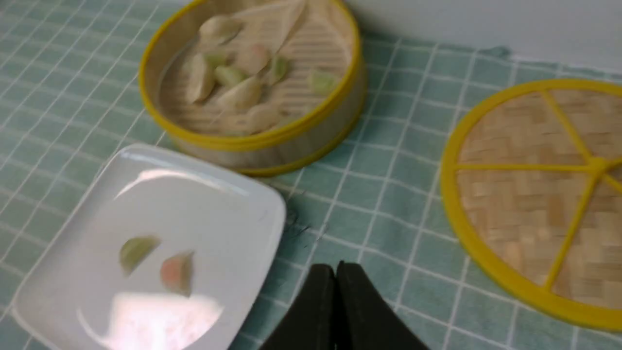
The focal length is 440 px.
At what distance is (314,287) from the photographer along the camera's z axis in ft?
0.328

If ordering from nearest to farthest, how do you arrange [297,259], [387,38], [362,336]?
[362,336] < [297,259] < [387,38]

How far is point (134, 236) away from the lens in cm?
48.8

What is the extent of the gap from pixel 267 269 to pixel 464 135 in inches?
9.83

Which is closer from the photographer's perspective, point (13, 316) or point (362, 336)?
point (362, 336)

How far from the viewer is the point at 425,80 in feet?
1.760

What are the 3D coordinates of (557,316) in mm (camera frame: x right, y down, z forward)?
(199, 113, 373)

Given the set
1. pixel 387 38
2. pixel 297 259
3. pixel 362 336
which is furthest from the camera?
pixel 387 38

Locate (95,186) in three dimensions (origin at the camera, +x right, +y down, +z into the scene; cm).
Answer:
(-26.2, 0.5, 51.5)

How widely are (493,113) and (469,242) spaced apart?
15.5 cm

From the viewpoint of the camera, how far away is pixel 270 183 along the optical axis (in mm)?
498

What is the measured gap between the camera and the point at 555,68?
0.515 metres

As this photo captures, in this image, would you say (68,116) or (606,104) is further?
(68,116)

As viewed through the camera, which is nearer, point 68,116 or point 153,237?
point 153,237

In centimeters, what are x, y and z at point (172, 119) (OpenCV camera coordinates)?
(-17.6, -7.5, 52.4)

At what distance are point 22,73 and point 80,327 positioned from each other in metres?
0.439

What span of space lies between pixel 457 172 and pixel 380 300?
0.376m

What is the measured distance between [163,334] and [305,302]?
0.388m

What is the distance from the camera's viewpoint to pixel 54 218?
20.61 inches

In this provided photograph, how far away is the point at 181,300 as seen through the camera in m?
0.444

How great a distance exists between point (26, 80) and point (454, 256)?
654 millimetres

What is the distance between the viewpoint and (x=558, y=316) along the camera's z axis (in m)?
0.372

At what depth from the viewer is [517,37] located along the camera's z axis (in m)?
0.510
